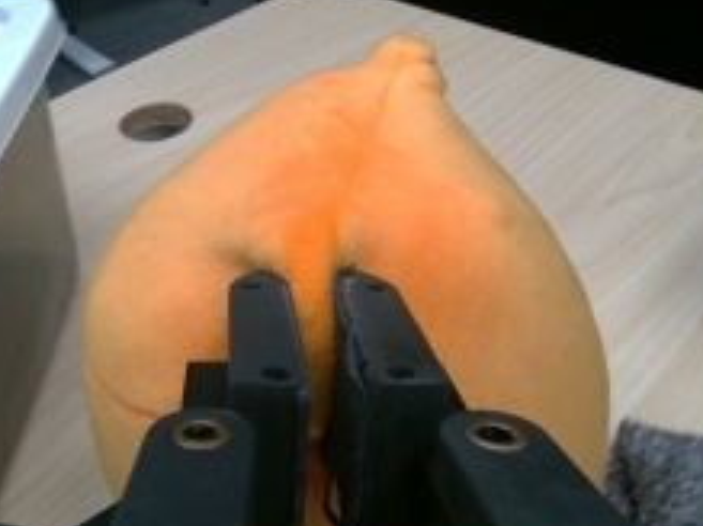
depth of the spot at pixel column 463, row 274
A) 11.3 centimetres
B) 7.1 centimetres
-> A
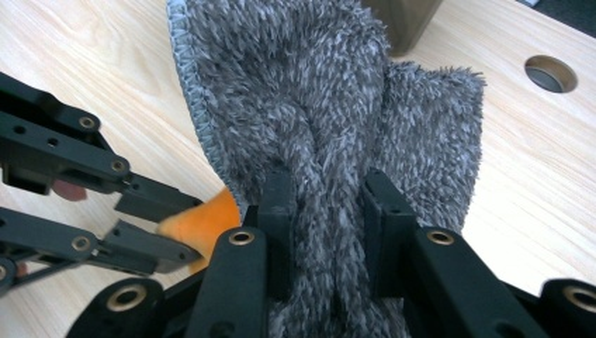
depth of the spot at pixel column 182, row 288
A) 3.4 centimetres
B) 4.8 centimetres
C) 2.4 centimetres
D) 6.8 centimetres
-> D
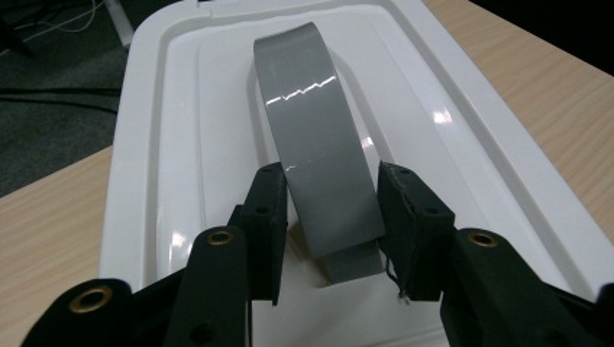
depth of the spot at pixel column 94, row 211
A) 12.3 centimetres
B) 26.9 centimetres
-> B
